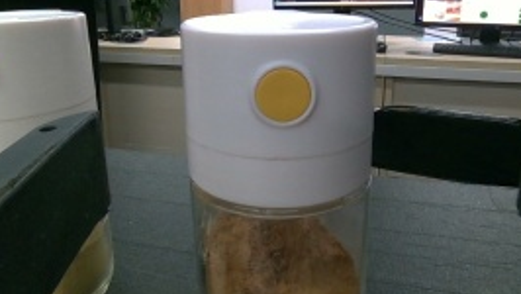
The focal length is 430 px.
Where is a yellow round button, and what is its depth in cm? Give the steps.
Location: (284, 87)
Edges: (263, 75), (302, 114)
Size in the image = sqrt((302 - 263)^2 + (114 - 75)^2) = 55 px
Physical size ≈ 1.4 cm
Distance from the camera = focal length * physical size / size in the image = 430 * 1.4 / 55 = 10.9 cm
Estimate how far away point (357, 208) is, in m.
0.13
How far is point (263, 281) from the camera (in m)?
0.12
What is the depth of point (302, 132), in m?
0.11
